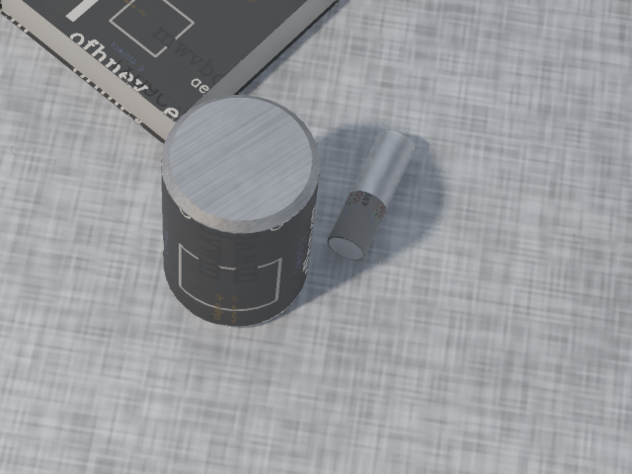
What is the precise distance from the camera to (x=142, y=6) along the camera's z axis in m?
1.021

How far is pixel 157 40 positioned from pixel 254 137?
0.138 m

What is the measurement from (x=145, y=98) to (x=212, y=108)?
3.92 inches

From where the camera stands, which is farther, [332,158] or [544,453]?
[332,158]

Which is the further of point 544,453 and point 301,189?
point 544,453

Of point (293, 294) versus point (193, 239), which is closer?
point (193, 239)

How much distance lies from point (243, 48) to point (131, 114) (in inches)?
2.76

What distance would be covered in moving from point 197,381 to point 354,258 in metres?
0.105

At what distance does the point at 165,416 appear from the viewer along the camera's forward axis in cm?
94.9

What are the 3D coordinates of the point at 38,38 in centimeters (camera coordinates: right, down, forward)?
(-15.1, -10.8, 104.6)

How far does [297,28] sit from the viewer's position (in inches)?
41.34

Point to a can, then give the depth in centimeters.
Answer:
[238,208], 88.0 centimeters

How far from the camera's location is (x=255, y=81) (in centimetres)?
104.3

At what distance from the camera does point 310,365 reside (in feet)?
3.170

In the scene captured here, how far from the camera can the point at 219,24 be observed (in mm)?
1019

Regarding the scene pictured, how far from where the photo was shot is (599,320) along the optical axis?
0.988 m

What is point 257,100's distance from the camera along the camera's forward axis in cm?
90.8

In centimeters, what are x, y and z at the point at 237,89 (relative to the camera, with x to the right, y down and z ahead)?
(-4.2, -7.9, 103.6)
